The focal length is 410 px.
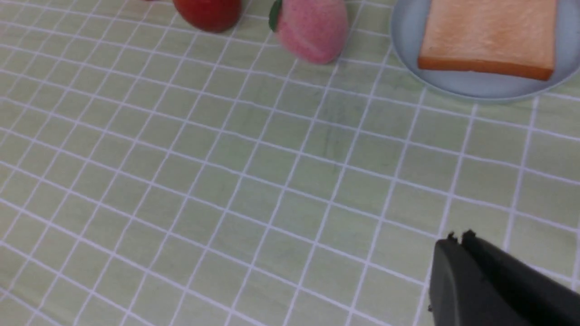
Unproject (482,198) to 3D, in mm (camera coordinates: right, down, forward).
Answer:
(152, 23, 342)

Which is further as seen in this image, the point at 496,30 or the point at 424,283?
the point at 496,30

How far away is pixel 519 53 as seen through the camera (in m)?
0.355

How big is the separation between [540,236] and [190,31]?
1.466 ft

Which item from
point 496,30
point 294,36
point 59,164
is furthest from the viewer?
point 59,164

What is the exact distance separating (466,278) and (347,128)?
1.061 feet

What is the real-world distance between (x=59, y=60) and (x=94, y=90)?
0.318 ft

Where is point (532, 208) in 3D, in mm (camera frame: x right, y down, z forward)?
(185, 30, 328)

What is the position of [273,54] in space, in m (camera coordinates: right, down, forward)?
(-0.029, -0.134, 0.472)

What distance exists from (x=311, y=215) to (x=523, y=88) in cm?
22.0

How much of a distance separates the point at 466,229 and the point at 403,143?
0.096 meters

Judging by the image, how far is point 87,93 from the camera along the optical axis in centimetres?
52.7

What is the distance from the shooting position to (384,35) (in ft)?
1.453

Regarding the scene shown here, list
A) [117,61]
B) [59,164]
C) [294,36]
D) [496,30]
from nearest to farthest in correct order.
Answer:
[496,30] → [294,36] → [59,164] → [117,61]

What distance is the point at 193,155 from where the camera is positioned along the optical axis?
0.441 metres

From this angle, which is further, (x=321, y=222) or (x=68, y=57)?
(x=68, y=57)

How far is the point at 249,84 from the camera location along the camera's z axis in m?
0.462

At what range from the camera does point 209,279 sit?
0.375 meters

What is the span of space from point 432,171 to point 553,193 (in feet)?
0.304

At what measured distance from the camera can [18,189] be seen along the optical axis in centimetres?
48.6

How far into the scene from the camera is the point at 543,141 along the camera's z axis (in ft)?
1.145

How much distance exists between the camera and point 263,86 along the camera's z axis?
45.5 centimetres

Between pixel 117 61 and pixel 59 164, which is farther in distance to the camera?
pixel 117 61
